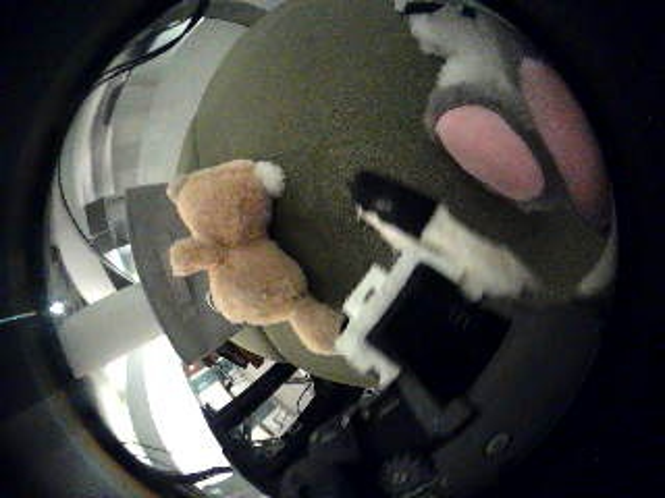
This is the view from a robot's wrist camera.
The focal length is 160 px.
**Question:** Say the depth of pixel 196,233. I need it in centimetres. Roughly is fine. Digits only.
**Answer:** 8

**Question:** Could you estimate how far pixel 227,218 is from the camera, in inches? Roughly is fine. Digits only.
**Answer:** 3

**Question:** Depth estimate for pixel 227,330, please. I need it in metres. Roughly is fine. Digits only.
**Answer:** 0.26

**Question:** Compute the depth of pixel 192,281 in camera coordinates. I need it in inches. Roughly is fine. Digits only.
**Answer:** 9

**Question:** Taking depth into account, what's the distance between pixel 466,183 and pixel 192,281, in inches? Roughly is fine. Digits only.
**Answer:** 15

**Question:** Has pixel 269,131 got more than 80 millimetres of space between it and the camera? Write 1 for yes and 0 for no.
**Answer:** 1

